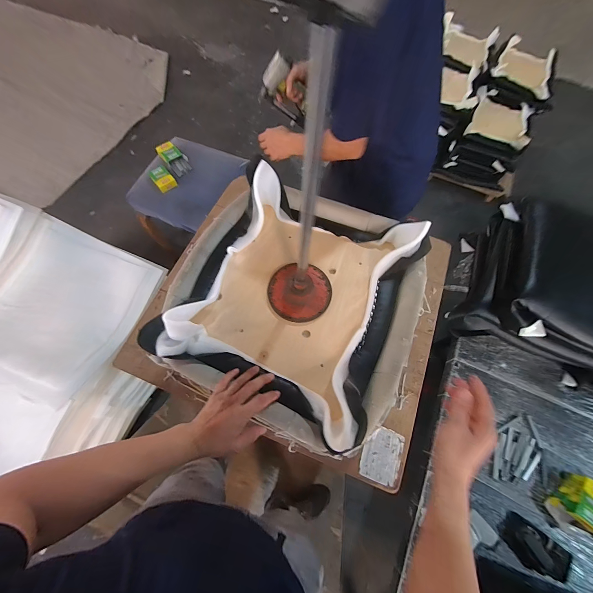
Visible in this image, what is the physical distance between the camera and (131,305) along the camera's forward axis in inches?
42.87

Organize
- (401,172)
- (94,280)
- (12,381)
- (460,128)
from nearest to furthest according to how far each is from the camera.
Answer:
1. (401,172)
2. (12,381)
3. (94,280)
4. (460,128)

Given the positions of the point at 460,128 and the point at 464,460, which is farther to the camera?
the point at 460,128

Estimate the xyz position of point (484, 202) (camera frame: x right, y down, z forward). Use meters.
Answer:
(1.353, -0.679, 1.982)

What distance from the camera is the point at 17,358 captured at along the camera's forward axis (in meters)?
0.957

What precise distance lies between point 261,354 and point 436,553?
407mm

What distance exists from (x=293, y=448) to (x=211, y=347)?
0.271 meters

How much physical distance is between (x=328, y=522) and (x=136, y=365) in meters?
1.035

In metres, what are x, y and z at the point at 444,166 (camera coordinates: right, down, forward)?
(1.071, -0.942, 1.992)

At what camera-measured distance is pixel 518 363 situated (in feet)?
3.063

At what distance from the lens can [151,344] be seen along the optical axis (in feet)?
1.768

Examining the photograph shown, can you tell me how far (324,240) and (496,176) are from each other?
195.8 cm

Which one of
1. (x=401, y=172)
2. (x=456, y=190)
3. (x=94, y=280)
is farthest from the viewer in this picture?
(x=456, y=190)

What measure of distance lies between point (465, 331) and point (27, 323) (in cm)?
155.5

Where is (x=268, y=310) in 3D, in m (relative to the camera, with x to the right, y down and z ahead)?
(-0.062, 0.033, 0.624)

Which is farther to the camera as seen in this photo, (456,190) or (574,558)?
(456,190)

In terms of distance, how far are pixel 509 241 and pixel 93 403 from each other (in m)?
1.641

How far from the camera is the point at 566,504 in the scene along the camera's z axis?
744 millimetres

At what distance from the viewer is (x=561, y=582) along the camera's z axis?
2.295 ft

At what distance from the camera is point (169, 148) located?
127.6 centimetres

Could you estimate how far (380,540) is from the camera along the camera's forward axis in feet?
4.172

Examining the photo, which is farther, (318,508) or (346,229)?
(318,508)

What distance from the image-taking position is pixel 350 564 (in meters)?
1.319
